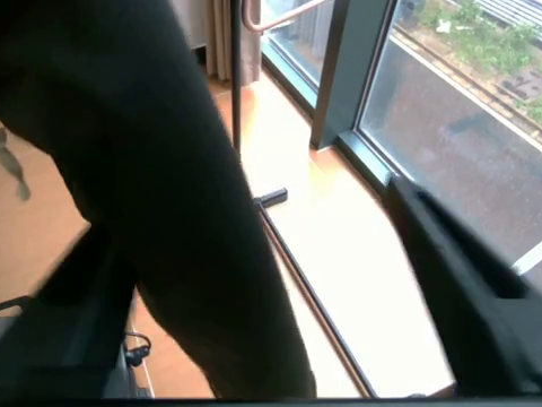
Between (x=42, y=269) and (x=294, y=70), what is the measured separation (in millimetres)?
1209

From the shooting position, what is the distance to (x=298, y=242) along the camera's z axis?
3.904ft

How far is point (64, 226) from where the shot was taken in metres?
1.112

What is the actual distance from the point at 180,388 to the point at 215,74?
1323 millimetres

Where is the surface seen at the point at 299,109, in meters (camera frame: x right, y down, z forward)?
(0.115, -0.380, 1.491)

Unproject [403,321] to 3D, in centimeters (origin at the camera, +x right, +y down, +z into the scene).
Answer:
(36.5, 32.6, 103.6)

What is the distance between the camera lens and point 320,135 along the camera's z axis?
1371mm

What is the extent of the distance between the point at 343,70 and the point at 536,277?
2.657 feet

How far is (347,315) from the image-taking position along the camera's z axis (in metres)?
1.060

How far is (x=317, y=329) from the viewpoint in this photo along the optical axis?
1052 mm

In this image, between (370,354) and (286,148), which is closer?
(370,354)

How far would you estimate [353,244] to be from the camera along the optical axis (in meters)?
1.167

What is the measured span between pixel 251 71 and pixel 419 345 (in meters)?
1.200

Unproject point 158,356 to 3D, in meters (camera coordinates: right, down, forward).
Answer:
(-0.297, 0.406, 0.947)

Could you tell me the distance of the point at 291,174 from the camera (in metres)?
1.324

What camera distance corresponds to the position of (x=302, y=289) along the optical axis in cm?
111.5

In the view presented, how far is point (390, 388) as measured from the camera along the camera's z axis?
3.132ft

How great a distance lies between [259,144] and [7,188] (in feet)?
2.969

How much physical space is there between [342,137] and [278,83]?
42.0 cm

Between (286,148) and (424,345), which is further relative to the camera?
(286,148)
